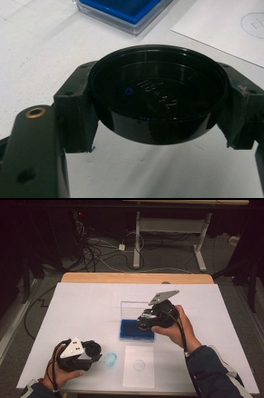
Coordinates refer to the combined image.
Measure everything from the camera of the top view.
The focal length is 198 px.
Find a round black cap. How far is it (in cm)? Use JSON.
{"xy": [158, 99], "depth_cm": 9.6}
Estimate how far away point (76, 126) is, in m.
0.08
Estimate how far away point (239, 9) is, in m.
0.21
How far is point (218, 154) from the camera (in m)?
0.13
